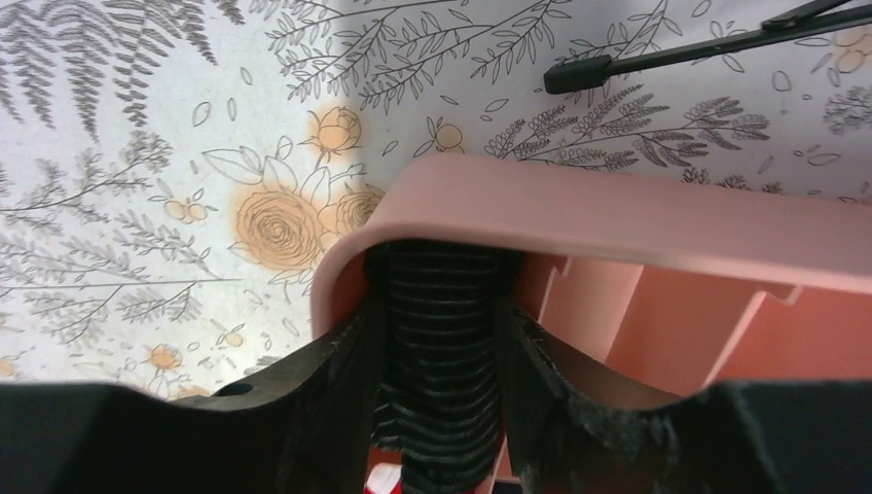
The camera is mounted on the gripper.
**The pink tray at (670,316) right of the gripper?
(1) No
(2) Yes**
(2)

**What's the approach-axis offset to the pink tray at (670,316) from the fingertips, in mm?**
8 millimeters

